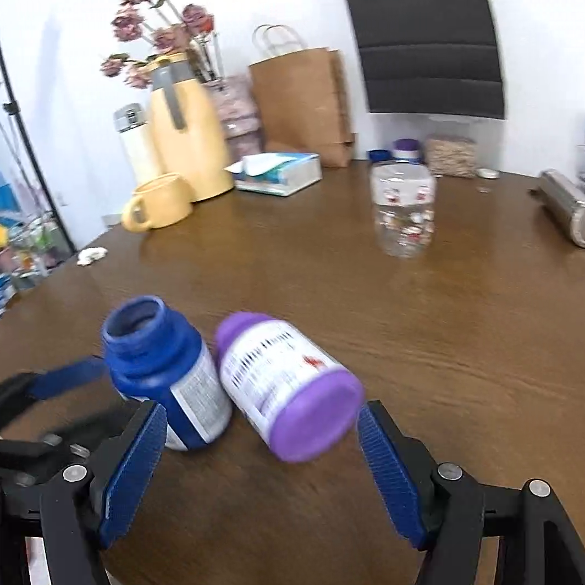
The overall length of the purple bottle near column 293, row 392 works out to 10 cm.
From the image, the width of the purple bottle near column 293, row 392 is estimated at 6 cm.
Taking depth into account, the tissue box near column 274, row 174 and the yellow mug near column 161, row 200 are 20 cm apart.
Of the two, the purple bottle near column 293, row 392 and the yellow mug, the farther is the yellow mug.
